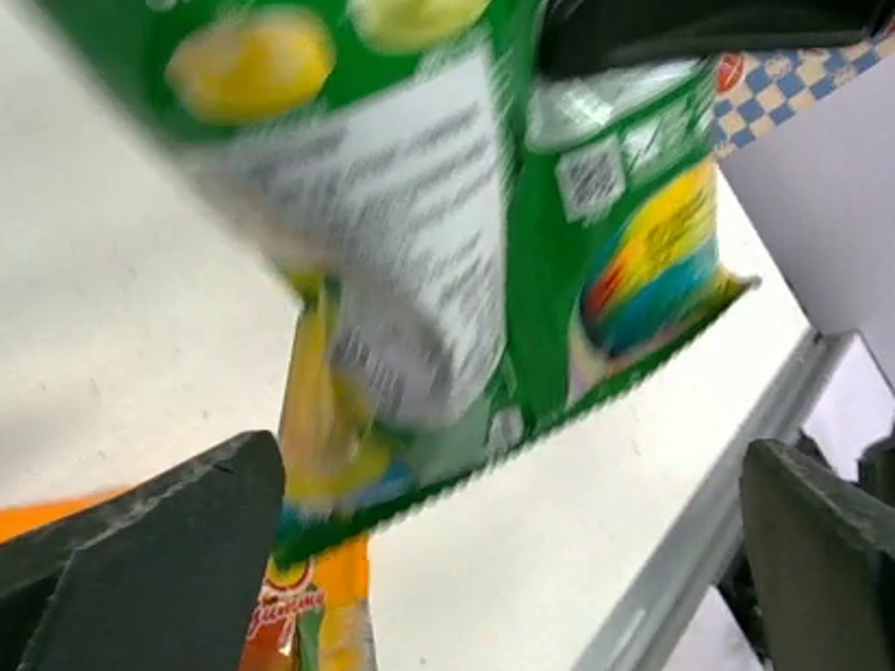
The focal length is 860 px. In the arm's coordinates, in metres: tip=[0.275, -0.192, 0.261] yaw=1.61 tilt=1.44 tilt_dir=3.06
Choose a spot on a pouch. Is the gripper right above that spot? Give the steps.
Pouch: at (424, 157)
Going straight down, the gripper lands at: (439, 485)
Offset right in the image ≈ -0.042 m
Offset up in the image ≈ 0.022 m
Image right, in the arm's axes = (cos(yaw), sin(yaw)) = (cos(1.61), sin(1.61)) = (-0.039, 0.999)
Image up, in the arm's axes = (-sin(yaw), cos(yaw)) = (-0.999, -0.039)
Move = offset right · image right + offset up · image up = -0.042 · (-0.039, 0.999) + 0.022 · (-0.999, -0.039) = (-0.020, -0.043) m
Target = tip + move = (0.275, -0.192) + (-0.020, -0.043) = (0.255, -0.235) m
Length of the move = √((-0.020)² + (-0.043)²) = 0.047 m
Lined up (within 0.02 m)? 0.047 ≥ 0.02, so no
